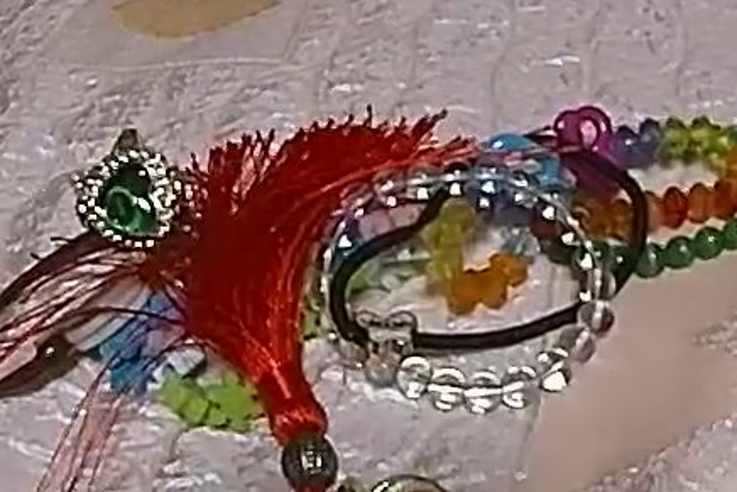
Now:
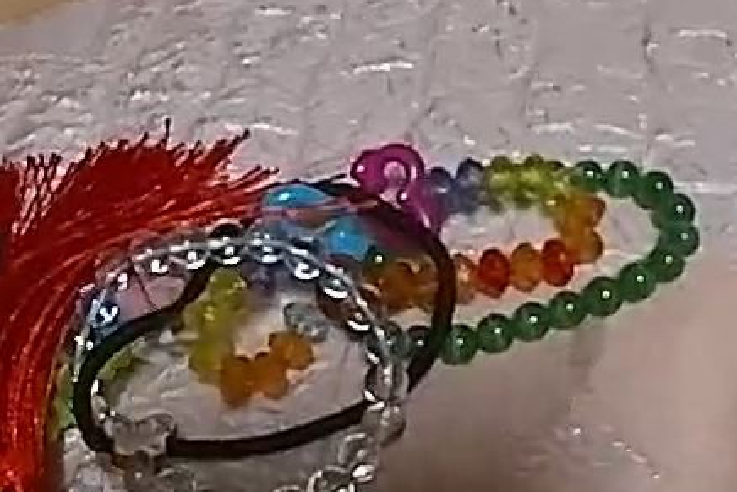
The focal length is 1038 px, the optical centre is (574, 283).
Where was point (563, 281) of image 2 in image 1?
[731, 213]
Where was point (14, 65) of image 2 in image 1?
[212, 66]
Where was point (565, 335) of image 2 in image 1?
[736, 253]
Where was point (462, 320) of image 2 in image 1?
[653, 240]
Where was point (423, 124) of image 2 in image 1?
[598, 102]
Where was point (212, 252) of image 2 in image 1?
[442, 185]
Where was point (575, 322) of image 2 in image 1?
out of view
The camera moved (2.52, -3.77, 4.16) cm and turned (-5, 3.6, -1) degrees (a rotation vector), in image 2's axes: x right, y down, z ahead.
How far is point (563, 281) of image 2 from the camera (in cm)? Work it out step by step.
Match in image 1: (731, 213)
Lens distortion: small
With the camera's turn undone = (731, 213) rotated by (5, -3.6, 1) degrees = (668, 124)
Parallax in y = 124 - 281 = -157 px
Pixels from centre = 124 - 283 = -159 px
Depth = (focal length * move down - pixels from centre * move ahead) / parallax = (1038 * (-3.77) - (-159) * 4.16) / (-157) = (-3913.26 - (-661.44)) / (-157) = -3251.82 / (-157) = 20.7 cm
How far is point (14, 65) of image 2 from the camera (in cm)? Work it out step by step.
Match in image 1: (212, 66)
Lens distortion: too large to triangulate
Depth ~ 26.3 cm
